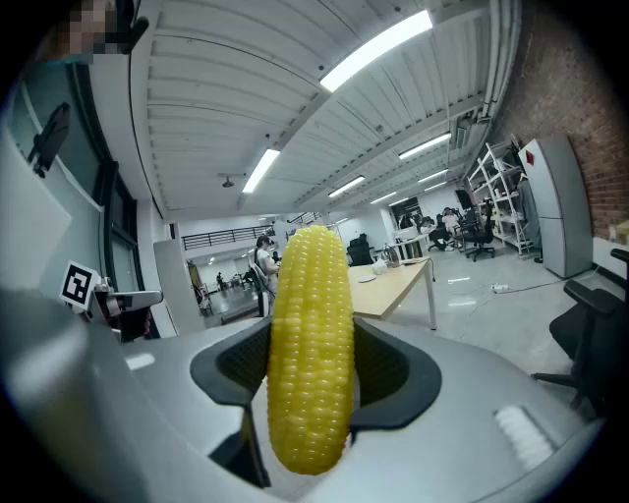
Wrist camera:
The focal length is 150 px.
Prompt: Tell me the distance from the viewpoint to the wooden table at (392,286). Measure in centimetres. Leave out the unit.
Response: 85

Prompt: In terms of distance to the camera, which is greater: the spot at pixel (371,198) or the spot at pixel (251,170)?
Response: spot at pixel (371,198)

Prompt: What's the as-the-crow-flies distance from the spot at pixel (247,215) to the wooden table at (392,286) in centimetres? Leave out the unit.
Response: 414

